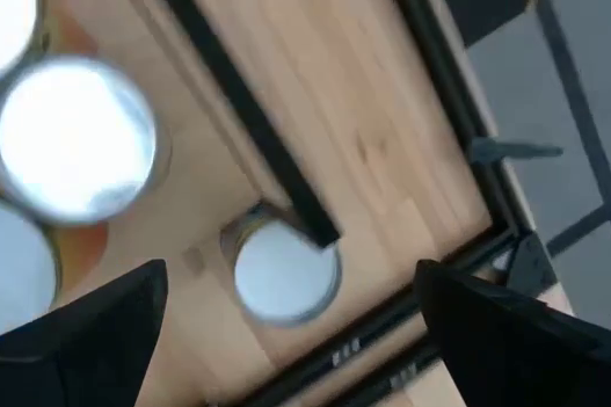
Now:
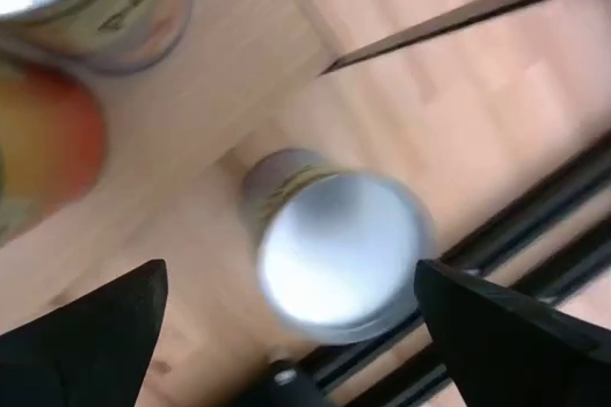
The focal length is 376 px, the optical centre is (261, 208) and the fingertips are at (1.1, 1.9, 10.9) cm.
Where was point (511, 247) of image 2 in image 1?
[380, 333]
